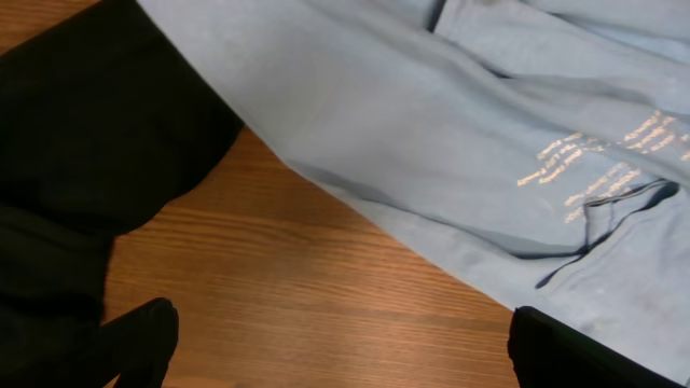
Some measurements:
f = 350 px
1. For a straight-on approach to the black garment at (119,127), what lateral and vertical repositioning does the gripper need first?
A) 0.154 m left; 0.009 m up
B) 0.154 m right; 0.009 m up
A) 0.154 m left; 0.009 m up
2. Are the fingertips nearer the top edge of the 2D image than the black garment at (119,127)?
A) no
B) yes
A) no
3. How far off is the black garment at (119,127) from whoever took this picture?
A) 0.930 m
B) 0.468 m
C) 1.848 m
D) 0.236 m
D) 0.236 m
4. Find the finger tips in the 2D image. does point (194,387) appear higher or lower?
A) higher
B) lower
B) lower
